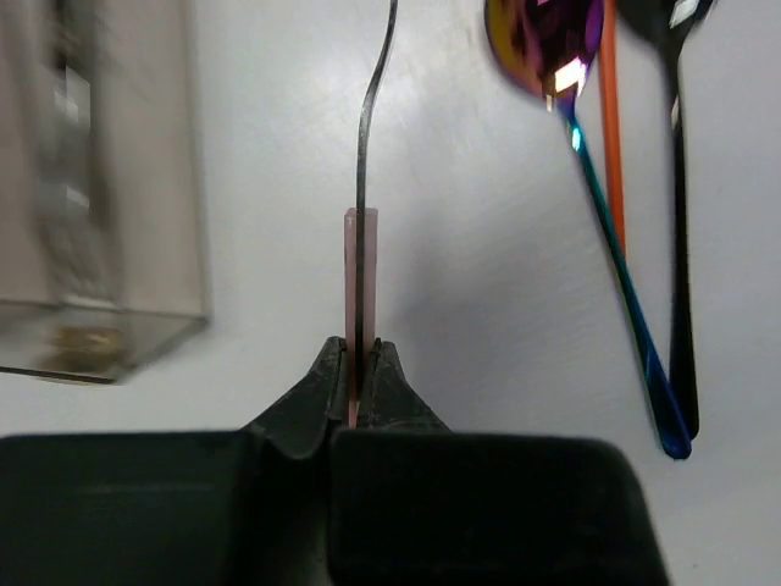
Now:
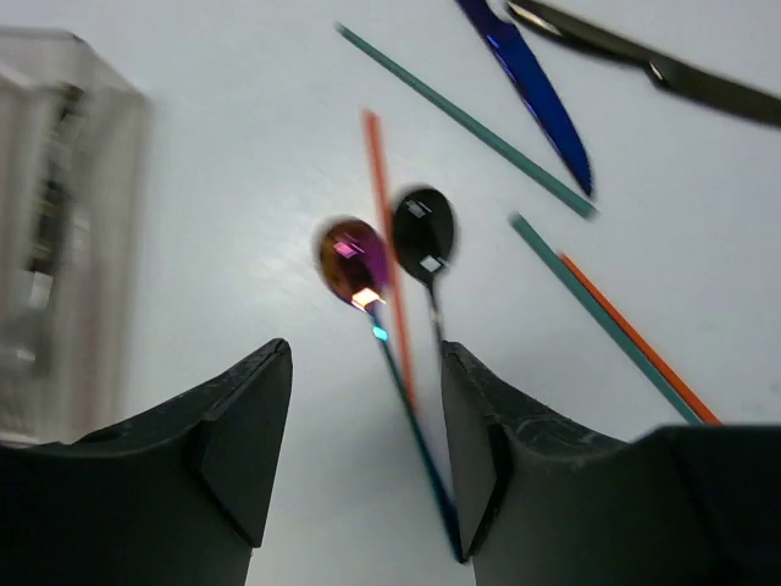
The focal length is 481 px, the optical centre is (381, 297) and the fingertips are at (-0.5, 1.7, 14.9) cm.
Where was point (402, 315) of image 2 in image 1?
[611, 105]
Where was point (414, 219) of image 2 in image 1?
out of view
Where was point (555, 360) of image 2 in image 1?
out of view
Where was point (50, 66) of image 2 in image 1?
out of view
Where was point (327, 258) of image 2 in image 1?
[508, 4]
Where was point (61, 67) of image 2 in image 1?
out of view
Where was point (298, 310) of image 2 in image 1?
[445, 110]
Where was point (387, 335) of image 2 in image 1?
[588, 142]
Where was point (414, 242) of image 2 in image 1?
out of view
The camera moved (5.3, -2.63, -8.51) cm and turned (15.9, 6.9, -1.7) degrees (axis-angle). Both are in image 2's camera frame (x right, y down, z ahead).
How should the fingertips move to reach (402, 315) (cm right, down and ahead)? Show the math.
Match in image 1: (611, 105)
Lens distortion: small
Corrected for the turn = (611, 105) rotated by (-15.9, -6.9, 1.7) degrees = (534, 258)
Disparity in x = 534 - 402 = 132 px
Pixels from centre = 534 - 381 = 153 px
Depth = (focal length · move right - pixels from centre · move ahead) / disparity = (481 · 5.3 - 153 · (-8.51)) / 132 = (2549.3 - (-1302.03)) / 132 = 3851.33 / 132 = 29.2 cm
Right of the camera = (x - centre x) · depth / focal length = (402 - 381) · 29.2 / 481 = 1.3 cm
Down from the camera = (y - centre y) · depth / focal length = (315 - 297) · 29.2 / 481 = 1.1 cm
From the fingertips = (right, down, depth) - fingertips = (1.3, 1.1, 29.2) - (-0.5, 1.7, 14.9) = (1.8, -0.6, 14.3) cm
Would closing now pinch that exact spot? no
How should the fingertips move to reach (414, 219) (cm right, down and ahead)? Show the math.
Match in image 1: out of view, so can't triangulate
Estimated depth ≈ 26.6 cm
Right of the camera = (x - centre x) · depth / focal length = (414 - 381) · 26.6 / 481 = 1.8 cm
Down from the camera = (y - centre y) · depth / focal length = (219 - 297) · 26.6 / 481 = -4.3 cm
From the fingertips = (right, down, depth) - fingertips = (1.8, -4.3, 26.6) - (-0.5, 1.7, 14.9) = (2.3, -6.0, 11.7) cm
Would closing now pinch that exact spot? no
